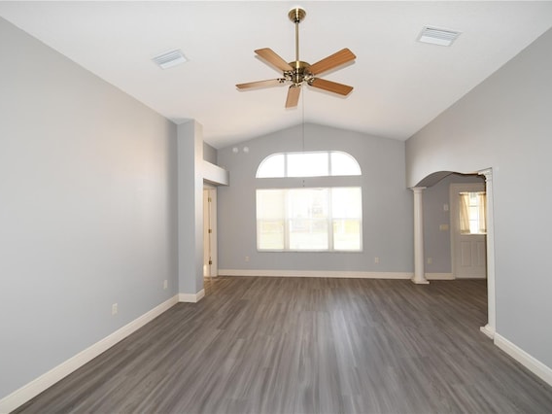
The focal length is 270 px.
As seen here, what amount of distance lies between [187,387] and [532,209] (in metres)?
3.52

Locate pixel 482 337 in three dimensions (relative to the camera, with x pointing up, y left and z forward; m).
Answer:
(-1.55, -2.44, 3.10)

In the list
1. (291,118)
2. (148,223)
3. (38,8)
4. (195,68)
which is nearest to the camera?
(38,8)

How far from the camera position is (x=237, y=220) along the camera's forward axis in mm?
6598

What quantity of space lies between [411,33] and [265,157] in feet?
14.1

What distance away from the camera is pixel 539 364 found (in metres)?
2.35

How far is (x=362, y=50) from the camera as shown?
293cm

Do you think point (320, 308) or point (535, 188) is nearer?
point (535, 188)

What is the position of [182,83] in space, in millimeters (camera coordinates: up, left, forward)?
(1589, 1199, 3461)

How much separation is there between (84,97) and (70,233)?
1410 mm

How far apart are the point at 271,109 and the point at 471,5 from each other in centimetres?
327

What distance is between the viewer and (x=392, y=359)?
2.70m

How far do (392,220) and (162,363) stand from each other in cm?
522

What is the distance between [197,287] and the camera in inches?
184

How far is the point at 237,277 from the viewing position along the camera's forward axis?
6.40 meters

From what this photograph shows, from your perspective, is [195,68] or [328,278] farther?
[328,278]

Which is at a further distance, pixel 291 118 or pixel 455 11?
pixel 291 118

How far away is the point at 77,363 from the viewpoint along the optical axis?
2.67 meters

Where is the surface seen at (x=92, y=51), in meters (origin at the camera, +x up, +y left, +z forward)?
(1.51, 1.77, 2.63)

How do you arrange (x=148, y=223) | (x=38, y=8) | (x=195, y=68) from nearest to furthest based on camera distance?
(x=38, y=8), (x=195, y=68), (x=148, y=223)

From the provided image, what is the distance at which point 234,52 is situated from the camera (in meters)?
3.00

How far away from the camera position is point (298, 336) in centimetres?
323

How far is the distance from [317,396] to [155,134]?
395cm
